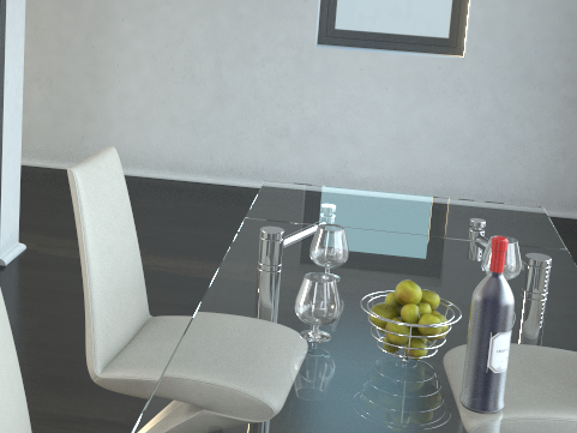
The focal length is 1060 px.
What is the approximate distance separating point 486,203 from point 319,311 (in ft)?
4.86

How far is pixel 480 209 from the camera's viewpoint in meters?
3.49

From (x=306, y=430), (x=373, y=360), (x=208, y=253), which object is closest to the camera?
(x=306, y=430)

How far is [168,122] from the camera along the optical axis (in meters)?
6.59

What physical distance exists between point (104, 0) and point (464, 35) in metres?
2.22

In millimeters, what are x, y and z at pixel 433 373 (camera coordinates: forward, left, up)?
(2164, -288, -310)

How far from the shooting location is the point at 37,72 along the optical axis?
659 cm

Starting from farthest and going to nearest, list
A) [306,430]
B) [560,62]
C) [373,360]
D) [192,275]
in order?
[560,62] → [192,275] → [373,360] → [306,430]

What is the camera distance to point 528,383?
2.16 metres

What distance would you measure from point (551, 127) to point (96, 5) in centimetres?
286

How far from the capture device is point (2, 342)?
2.00 m

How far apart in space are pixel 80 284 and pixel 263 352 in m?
2.62

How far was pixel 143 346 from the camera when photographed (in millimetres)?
2874

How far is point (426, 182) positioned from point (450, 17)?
1.03 m

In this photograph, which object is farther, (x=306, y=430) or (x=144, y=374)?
(x=144, y=374)

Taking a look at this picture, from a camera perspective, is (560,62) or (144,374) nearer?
(144,374)

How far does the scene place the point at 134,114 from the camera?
660 centimetres

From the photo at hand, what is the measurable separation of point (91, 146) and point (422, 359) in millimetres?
4759

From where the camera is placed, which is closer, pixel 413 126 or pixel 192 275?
pixel 192 275

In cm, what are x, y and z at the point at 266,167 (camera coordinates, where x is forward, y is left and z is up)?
(660, 13, 31)

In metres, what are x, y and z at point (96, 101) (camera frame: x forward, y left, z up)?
(6.60, 1.20, 0.72)

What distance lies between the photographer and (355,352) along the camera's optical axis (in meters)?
2.24

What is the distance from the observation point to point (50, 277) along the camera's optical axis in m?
4.73
